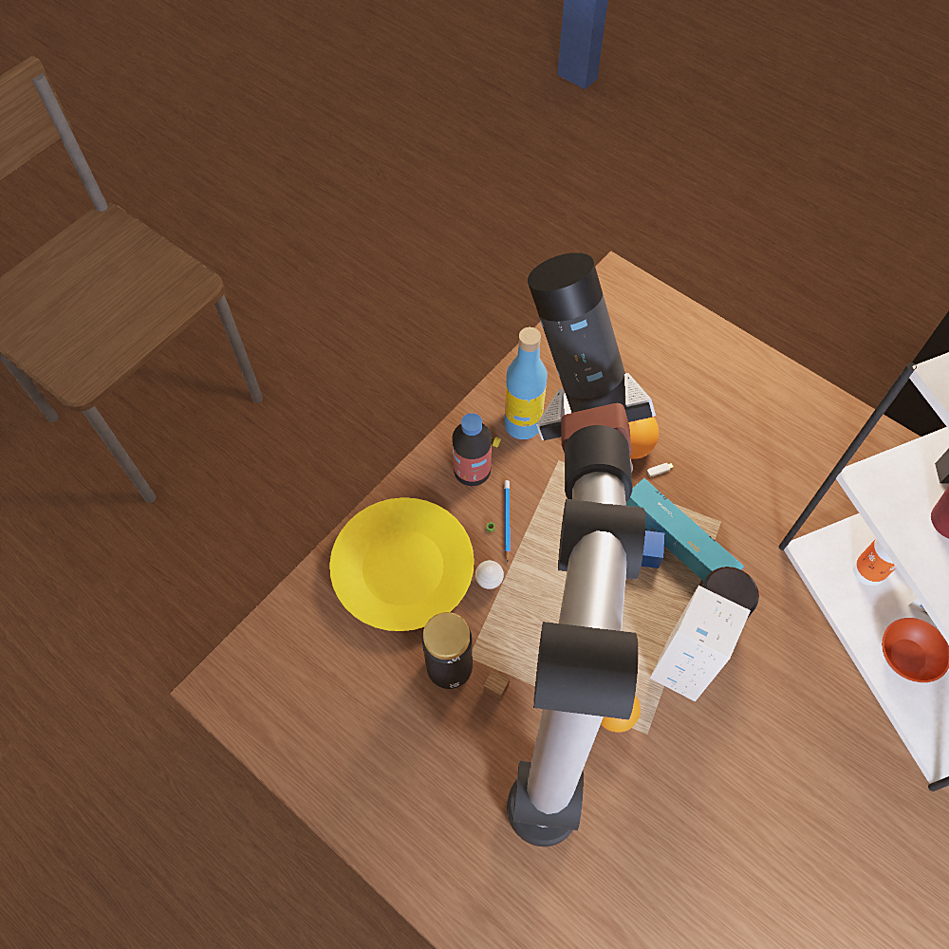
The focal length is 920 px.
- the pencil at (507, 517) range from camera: 1.38 m
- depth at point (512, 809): 1.16 m
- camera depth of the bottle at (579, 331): 1.02 m
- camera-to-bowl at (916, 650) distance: 1.27 m
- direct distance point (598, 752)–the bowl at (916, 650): 0.47 m
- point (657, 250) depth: 2.69 m
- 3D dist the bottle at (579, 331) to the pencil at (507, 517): 0.43 m
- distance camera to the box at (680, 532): 1.33 m
